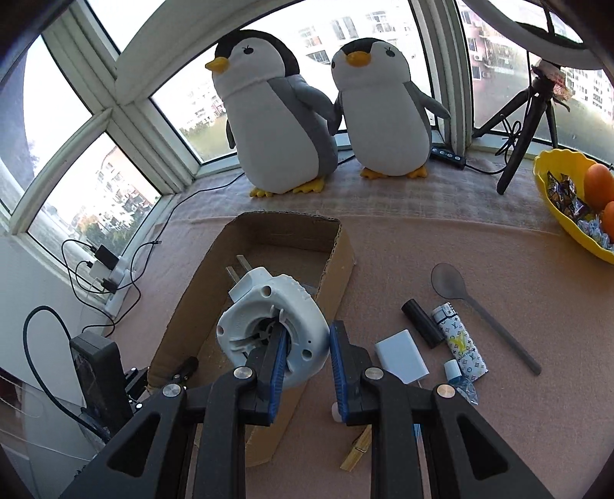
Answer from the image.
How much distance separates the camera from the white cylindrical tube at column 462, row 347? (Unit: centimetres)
17.1 centimetres
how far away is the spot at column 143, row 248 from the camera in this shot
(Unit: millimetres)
537 millimetres
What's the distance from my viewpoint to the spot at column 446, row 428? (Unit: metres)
0.048 metres
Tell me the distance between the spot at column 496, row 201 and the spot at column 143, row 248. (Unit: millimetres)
771 millimetres
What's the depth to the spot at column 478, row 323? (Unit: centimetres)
18.3 centimetres
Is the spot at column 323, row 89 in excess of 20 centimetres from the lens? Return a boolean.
true
